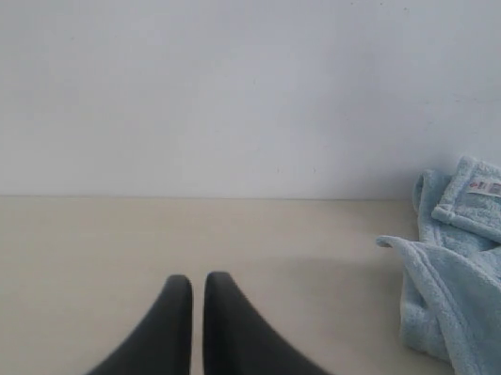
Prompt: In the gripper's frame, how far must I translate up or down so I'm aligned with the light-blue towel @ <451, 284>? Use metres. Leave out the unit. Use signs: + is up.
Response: -0.129

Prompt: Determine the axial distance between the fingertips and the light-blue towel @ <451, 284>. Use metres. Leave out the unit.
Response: 0.244

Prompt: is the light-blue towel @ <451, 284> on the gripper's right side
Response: yes

